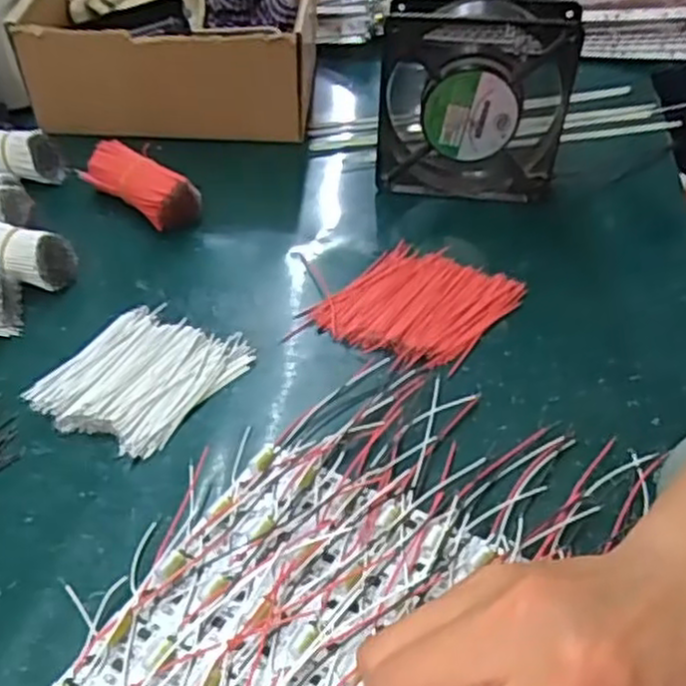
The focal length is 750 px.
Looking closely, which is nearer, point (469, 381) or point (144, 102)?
point (469, 381)

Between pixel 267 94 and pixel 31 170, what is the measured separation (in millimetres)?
187

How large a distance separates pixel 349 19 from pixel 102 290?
1.315ft

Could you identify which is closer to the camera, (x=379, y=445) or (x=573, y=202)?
(x=379, y=445)

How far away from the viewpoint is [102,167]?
1.744 feet

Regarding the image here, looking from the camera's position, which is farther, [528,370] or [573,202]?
[573,202]

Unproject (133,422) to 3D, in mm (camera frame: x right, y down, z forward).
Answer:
(-107, 41, 371)

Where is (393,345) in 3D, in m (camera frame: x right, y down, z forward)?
(0.027, 0.003, 0.422)

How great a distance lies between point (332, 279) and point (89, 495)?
20.6 cm

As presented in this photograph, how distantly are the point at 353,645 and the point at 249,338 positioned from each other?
0.20m

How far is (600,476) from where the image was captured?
0.35m

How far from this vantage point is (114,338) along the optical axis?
41.8cm

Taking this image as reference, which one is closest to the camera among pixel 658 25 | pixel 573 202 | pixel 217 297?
pixel 217 297

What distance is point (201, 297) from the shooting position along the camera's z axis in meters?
0.45

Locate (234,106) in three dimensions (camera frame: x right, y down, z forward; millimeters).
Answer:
(-87, -183, 609)

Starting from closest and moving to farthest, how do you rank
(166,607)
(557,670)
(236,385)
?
1. (557,670)
2. (166,607)
3. (236,385)

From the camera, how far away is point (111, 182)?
0.53m

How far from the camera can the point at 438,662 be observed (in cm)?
21.3

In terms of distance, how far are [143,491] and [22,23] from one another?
0.39 m

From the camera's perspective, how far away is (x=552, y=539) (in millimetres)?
321

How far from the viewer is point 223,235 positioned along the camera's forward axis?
50.7 cm

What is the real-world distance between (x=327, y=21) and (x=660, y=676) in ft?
2.15

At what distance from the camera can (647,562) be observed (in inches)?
9.42
